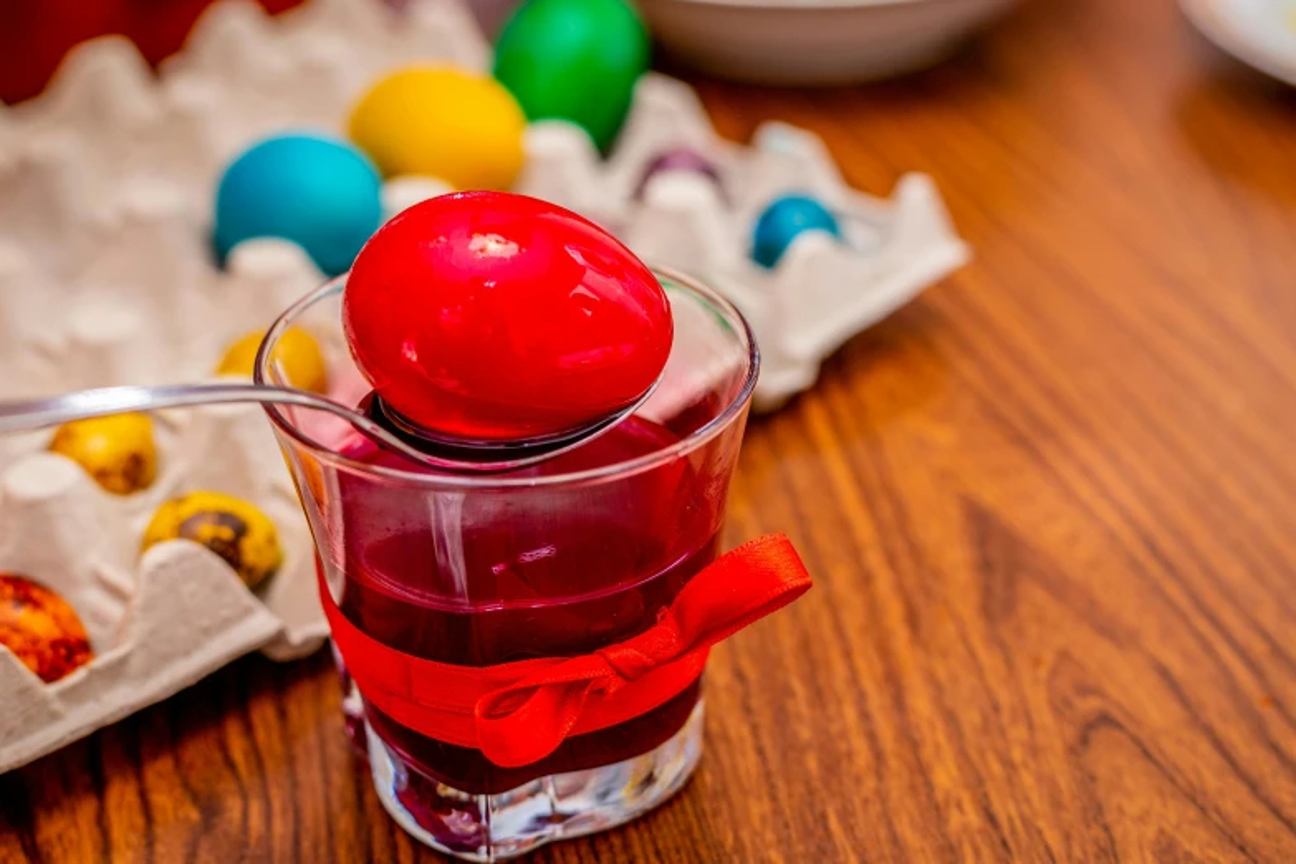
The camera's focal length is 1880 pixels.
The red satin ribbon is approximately 0.5 inches in width.
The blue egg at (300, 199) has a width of 1.7 inches.
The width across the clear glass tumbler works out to 3.1 inches.
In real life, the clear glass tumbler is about 4.4 inches long.
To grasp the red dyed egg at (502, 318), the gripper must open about 1.7 inches.
